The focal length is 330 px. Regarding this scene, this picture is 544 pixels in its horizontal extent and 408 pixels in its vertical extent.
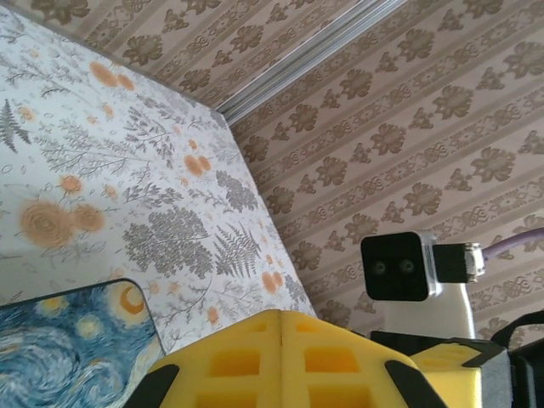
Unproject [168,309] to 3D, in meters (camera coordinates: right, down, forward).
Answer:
(-0.116, 0.115, 0.359)

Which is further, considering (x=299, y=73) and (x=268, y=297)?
(x=299, y=73)

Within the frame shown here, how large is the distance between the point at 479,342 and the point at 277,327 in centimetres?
12.7

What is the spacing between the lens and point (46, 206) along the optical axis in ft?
0.970

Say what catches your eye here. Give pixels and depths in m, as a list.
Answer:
- floral-print counter (127, 169): 0.412 m
- blue-and-yellow Starry Night painted box (67, 348): 0.184 m

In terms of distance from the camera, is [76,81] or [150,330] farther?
[76,81]

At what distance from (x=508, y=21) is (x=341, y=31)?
30.6 cm

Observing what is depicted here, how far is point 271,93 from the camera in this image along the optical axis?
78.6 cm

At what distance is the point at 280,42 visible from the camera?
694 millimetres

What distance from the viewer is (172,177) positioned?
487 millimetres

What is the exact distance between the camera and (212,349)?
0.070 m

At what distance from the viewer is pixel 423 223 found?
647 mm

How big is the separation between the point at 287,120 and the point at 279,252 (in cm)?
31.0

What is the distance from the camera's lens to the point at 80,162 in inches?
13.90

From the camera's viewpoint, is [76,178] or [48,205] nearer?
[48,205]

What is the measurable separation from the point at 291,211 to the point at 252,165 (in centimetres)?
15.1

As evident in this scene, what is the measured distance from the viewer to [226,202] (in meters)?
0.588

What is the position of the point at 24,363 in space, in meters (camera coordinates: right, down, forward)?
(-0.125, 0.079, 0.164)
